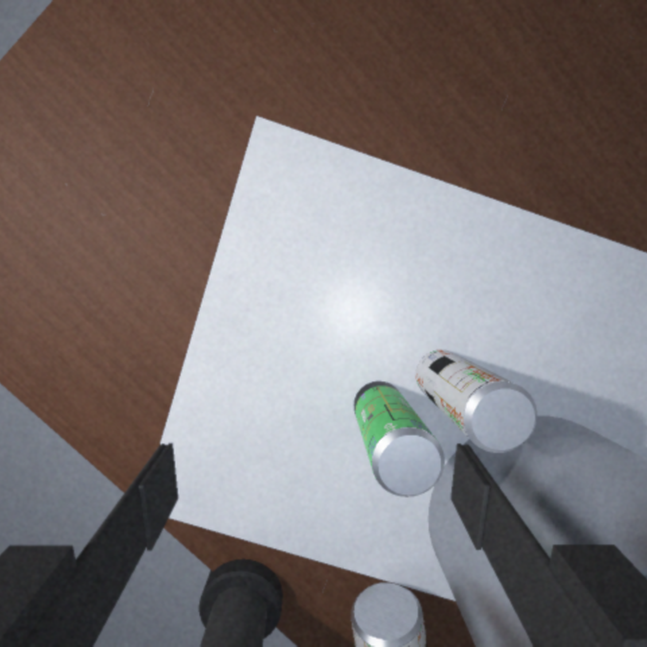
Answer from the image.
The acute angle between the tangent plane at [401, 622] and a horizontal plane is 90°.
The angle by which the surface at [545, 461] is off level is 90°.
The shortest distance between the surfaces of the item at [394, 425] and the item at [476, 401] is 2.0cm.
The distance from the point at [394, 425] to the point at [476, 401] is 6.0cm.
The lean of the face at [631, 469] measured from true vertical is 0°.
